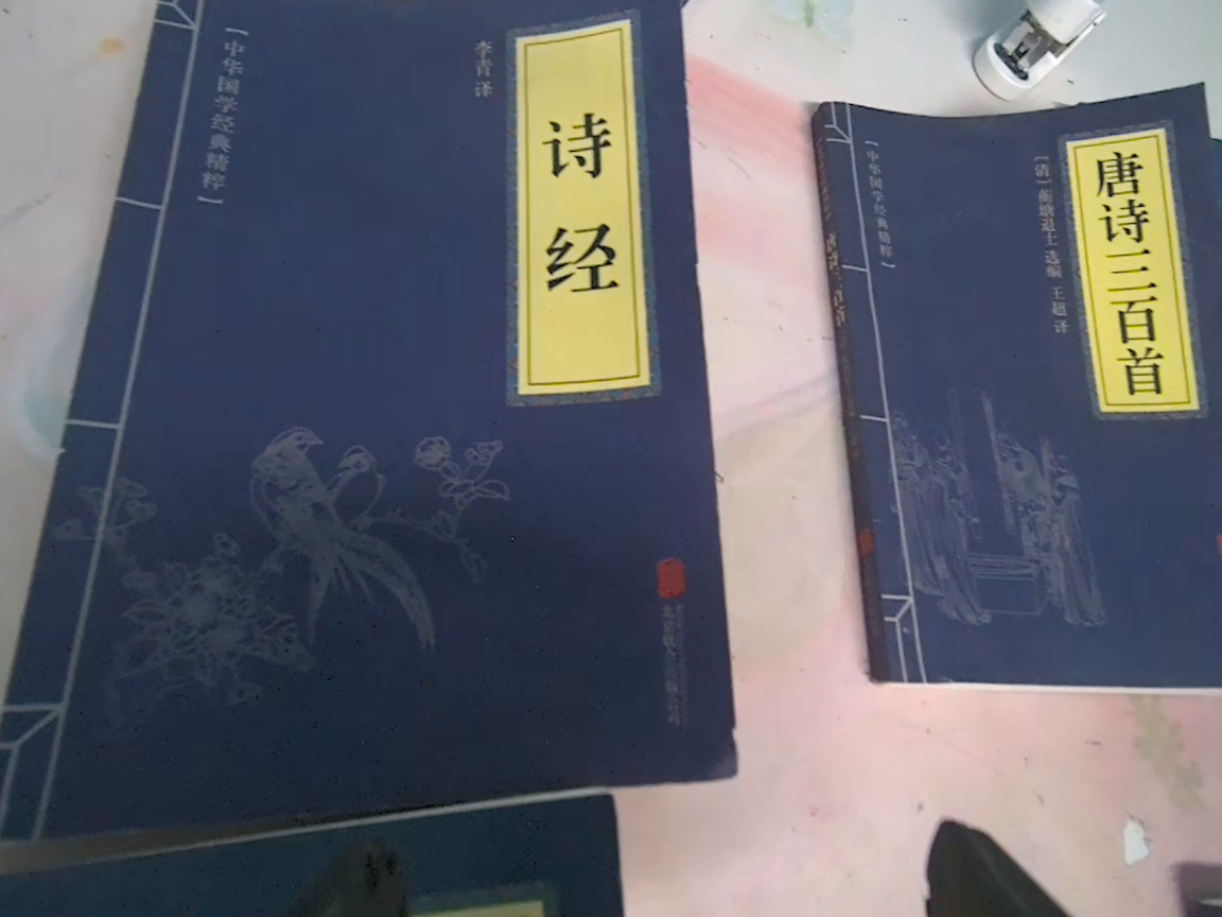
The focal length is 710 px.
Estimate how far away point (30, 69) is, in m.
0.165
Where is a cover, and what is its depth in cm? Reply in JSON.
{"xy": [381, 571], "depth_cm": 14.4}
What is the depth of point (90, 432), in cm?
13.6
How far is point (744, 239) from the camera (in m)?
0.221
